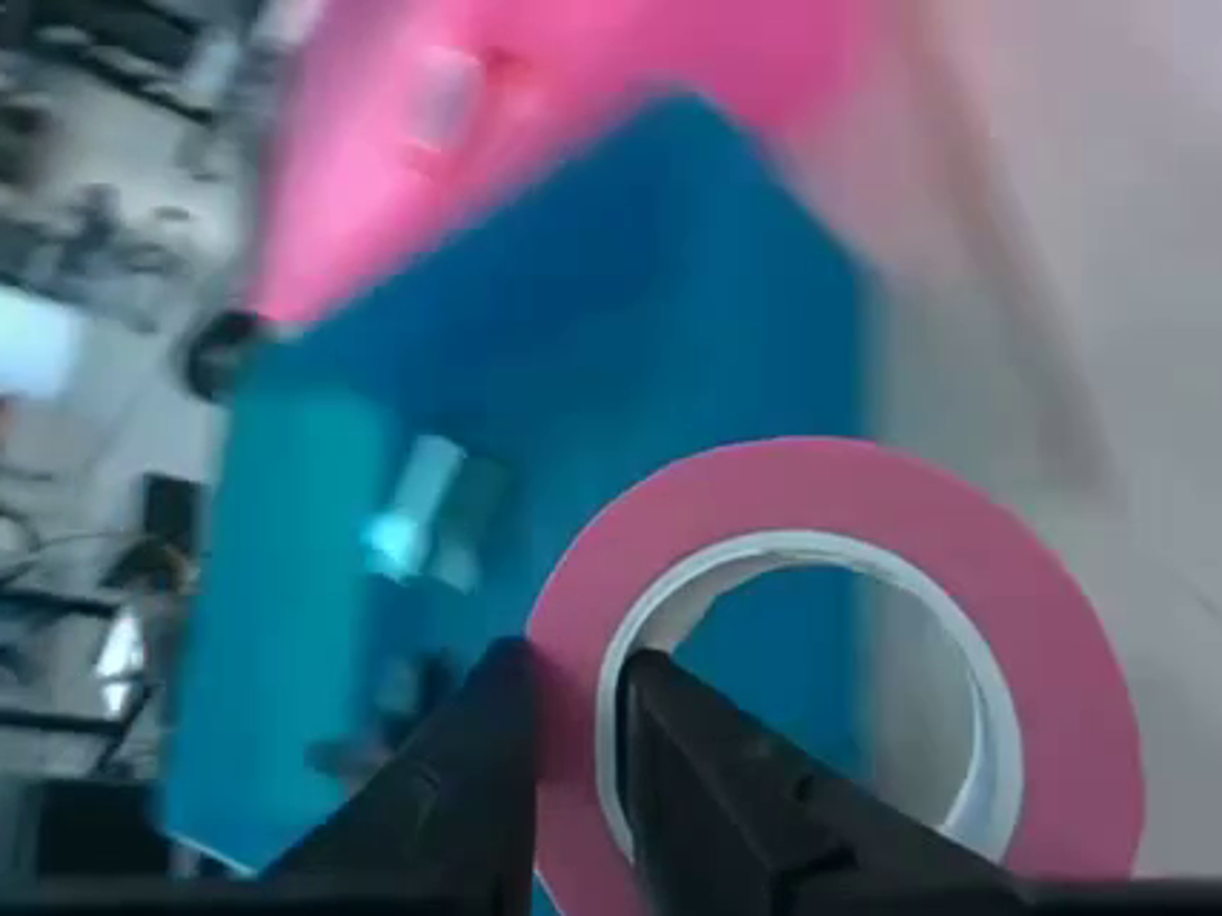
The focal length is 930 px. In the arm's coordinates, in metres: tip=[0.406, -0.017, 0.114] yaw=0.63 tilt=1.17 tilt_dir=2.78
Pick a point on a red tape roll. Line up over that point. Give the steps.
Red tape roll: at (877, 513)
Where the gripper would land: (579, 686)
Error right in the picture: about 0.033 m
Error up in the picture: about 0.013 m
Picture right, in the arm's axes = (cos(yaw), sin(yaw)) = (cos(0.63), sin(0.63)) = (0.808, 0.589)
Picture up, in the arm's axes = (-sin(yaw), cos(yaw)) = (-0.589, 0.808)
Move = error right * picture right + error up * picture up = 0.033 * (0.808, 0.589) + 0.013 * (-0.589, 0.808) = (0.019, 0.030) m
New position = tip + move = (0.406, -0.017) + (0.019, 0.030) = (0.425, 0.013) m
Length of the move = sqrt(0.019^2 + 0.030^2) = 0.036 m
Lined up before the move (within 0.02 m)? 0.036 >= 0.02, so no
